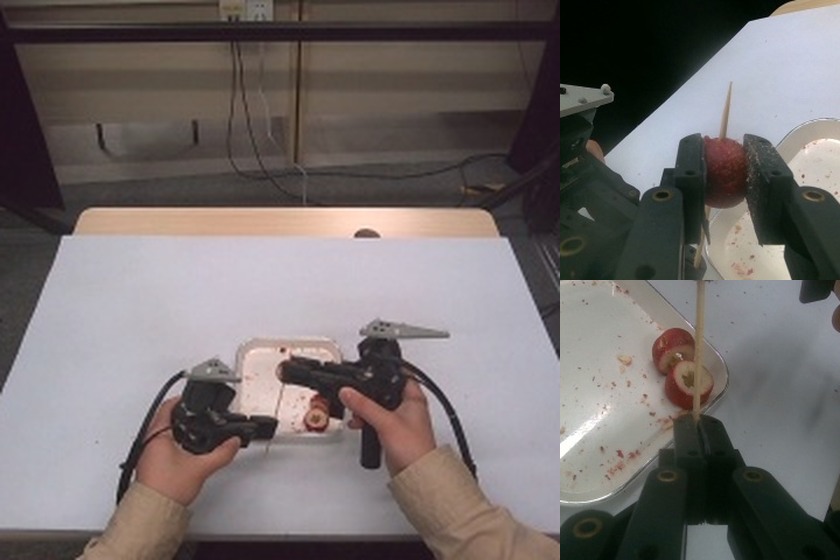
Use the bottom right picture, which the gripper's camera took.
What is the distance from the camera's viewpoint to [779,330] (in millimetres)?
289

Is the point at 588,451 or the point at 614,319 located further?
the point at 614,319

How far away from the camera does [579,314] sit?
0.17m

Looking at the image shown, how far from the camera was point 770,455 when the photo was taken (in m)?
0.20

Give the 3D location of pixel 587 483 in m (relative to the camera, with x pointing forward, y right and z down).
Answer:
(0.122, -0.057, 0.032)

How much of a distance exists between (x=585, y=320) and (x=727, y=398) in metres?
0.12

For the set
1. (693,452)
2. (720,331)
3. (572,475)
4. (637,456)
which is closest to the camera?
(693,452)

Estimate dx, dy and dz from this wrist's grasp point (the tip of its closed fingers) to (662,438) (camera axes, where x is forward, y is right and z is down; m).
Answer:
(0.041, -0.020, 0.004)

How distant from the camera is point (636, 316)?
19.2 centimetres

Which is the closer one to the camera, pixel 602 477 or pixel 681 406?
pixel 602 477

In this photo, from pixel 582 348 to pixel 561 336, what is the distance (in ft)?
0.05

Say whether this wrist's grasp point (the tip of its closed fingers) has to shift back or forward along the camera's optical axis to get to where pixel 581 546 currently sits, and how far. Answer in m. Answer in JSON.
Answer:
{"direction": "back", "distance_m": 0.066}

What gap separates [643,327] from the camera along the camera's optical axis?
19.0 centimetres

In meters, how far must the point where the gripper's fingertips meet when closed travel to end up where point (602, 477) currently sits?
0.05

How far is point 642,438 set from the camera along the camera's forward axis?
5.83 inches

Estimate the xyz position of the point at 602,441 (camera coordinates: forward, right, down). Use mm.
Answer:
(135, -54, 12)

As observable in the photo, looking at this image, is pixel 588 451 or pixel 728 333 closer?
pixel 588 451

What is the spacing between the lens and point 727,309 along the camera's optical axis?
0.854 ft

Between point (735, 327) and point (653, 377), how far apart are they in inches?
4.74

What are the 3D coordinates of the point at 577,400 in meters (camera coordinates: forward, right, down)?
(0.138, -0.071, -0.011)

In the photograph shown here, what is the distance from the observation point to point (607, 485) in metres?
0.13

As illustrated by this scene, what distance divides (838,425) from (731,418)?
0.13m

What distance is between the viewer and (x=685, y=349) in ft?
0.55

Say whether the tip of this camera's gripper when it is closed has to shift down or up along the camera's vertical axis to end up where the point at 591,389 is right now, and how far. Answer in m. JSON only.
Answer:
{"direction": "up", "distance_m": 0.026}

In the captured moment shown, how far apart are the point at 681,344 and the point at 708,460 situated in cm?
10.4

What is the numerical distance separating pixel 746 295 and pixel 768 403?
142 millimetres

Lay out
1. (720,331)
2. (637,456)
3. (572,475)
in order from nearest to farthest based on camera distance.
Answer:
(572,475)
(637,456)
(720,331)
